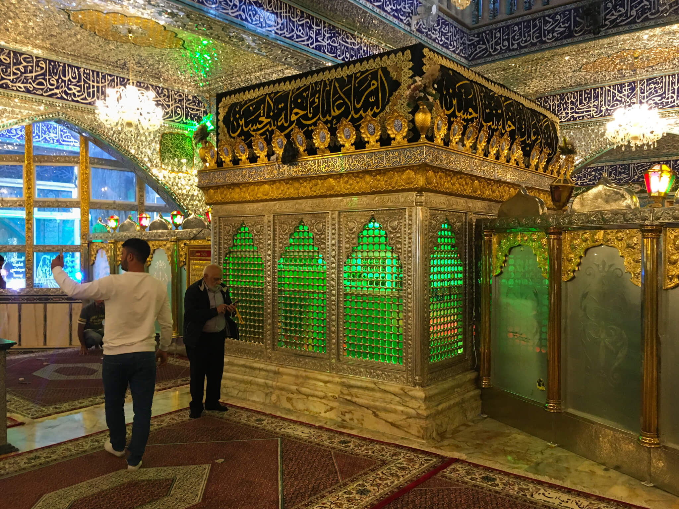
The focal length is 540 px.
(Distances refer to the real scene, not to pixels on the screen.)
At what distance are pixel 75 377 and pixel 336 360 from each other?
9.28 ft

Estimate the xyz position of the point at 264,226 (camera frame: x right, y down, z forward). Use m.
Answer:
(-0.56, -0.21, 4.00)

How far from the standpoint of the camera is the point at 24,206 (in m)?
7.52

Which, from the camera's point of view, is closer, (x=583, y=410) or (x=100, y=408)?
(x=583, y=410)

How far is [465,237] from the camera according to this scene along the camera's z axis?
3631mm

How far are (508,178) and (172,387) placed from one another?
10.5ft

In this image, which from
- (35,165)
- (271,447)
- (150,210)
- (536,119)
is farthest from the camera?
(150,210)

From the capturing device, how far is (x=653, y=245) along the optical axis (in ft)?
8.40

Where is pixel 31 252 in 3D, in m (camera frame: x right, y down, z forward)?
(-4.31, -0.03, 7.51)

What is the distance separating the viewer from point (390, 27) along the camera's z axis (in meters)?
6.76

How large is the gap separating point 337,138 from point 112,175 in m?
6.11

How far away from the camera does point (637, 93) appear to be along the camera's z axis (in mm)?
8094

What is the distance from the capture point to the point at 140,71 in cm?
763

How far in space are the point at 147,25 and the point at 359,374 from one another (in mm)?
4851

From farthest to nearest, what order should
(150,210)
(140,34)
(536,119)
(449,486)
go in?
(150,210)
(140,34)
(536,119)
(449,486)

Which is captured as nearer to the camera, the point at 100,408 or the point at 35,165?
the point at 100,408

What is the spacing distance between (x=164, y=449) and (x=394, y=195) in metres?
2.00

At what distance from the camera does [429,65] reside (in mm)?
3209

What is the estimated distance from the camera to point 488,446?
3.08m

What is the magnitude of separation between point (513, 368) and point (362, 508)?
160cm

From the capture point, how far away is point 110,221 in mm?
7379

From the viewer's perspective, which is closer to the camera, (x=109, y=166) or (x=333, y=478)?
(x=333, y=478)

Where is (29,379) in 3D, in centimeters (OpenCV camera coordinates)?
(-287, 116, 496)
